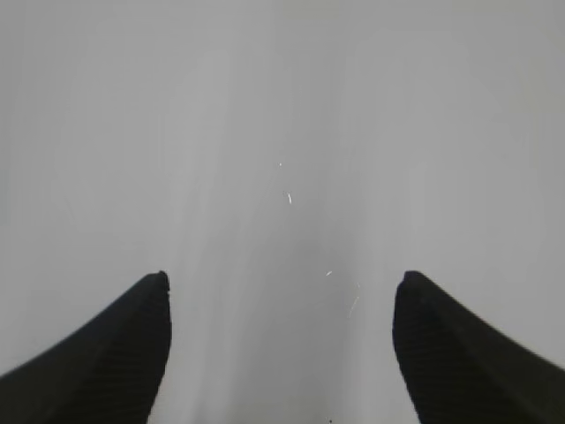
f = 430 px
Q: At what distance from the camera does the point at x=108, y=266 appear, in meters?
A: 0.300
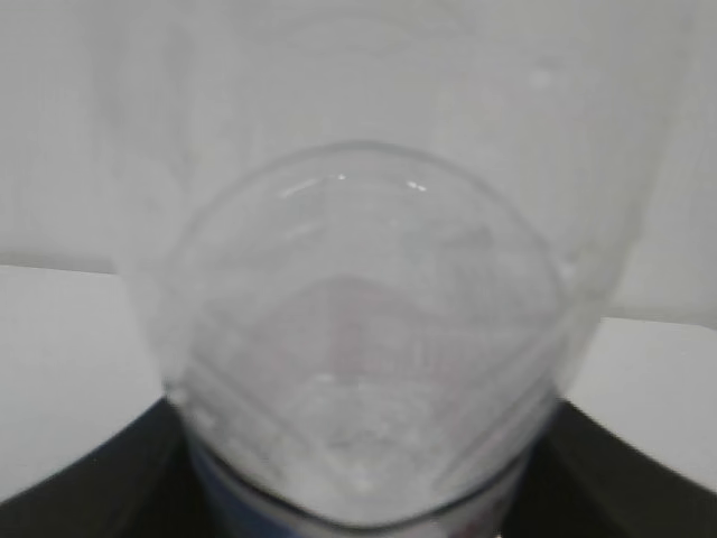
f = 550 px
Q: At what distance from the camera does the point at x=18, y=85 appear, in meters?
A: 0.388
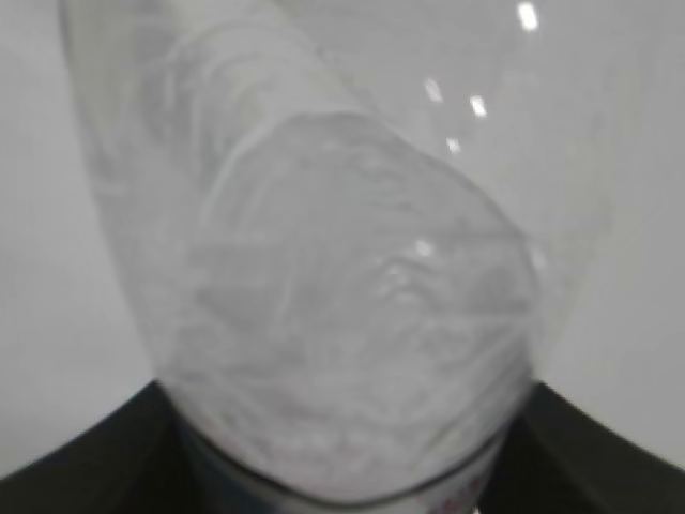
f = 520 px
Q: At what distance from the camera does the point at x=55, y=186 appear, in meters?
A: 0.401
